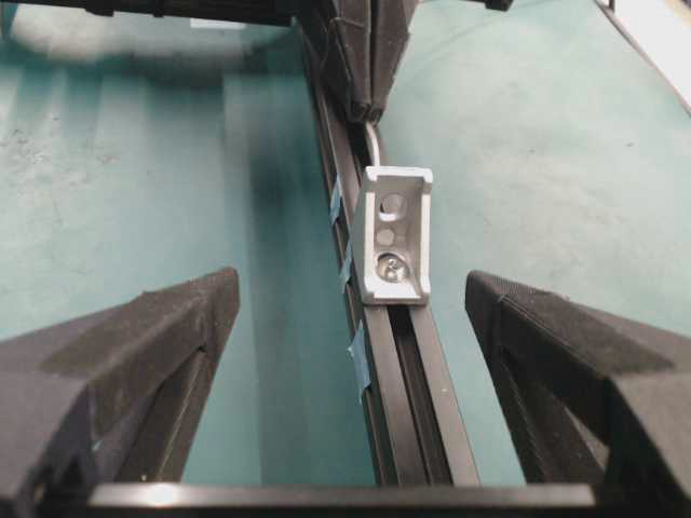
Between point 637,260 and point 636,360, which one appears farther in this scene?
point 637,260

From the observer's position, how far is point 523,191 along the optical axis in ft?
0.975

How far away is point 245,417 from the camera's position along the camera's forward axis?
20.1 cm

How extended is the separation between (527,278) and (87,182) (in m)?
0.170

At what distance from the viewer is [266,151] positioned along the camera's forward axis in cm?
29.0

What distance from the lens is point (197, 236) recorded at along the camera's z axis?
0.819ft

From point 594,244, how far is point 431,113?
3.96 inches

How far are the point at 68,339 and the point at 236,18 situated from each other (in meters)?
0.259

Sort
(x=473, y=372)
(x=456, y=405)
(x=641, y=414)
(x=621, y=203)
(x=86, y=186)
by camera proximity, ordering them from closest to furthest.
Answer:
1. (x=641, y=414)
2. (x=456, y=405)
3. (x=473, y=372)
4. (x=86, y=186)
5. (x=621, y=203)

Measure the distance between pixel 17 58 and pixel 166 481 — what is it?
0.837ft

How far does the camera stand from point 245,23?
0.334 metres

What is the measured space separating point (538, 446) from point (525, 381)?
0.046 feet

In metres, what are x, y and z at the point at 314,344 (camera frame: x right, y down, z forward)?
(-0.006, 0.029, 0.223)

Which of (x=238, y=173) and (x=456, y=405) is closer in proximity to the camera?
(x=456, y=405)

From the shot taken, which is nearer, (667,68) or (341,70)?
(341,70)

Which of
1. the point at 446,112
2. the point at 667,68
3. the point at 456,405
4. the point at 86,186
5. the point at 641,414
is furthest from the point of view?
the point at 667,68

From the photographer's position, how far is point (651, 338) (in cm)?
10.9

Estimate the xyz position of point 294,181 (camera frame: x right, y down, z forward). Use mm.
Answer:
(-16, -29, 279)

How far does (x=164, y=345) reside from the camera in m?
0.119

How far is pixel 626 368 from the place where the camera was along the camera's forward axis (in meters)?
0.096

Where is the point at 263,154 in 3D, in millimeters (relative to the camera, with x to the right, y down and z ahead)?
(-29, -42, 288)

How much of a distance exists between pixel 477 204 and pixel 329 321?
0.093 meters

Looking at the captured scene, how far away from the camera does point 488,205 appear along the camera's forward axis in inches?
11.31
